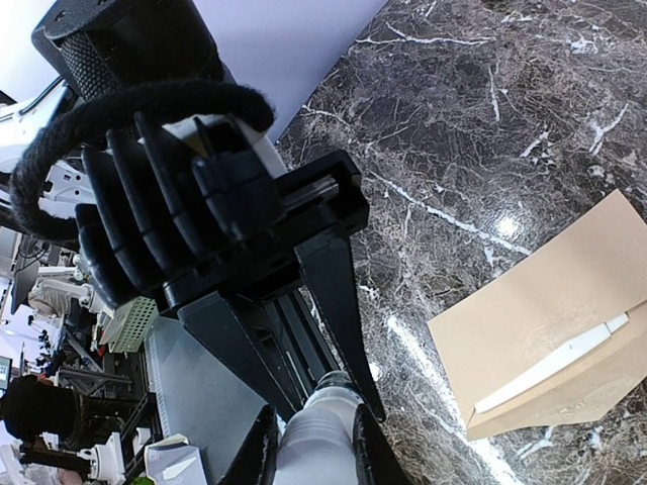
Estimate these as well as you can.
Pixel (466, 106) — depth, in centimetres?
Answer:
The depth is 35.4 centimetres.
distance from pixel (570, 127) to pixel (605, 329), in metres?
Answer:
I'd say 0.190 metres.
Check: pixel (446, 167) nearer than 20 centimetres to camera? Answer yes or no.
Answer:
No
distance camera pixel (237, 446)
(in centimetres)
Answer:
Depth: 45.3 centimetres.
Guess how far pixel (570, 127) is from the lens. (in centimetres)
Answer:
Approximately 25.8 centimetres.
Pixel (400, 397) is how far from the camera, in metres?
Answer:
It's about 0.311 metres away.
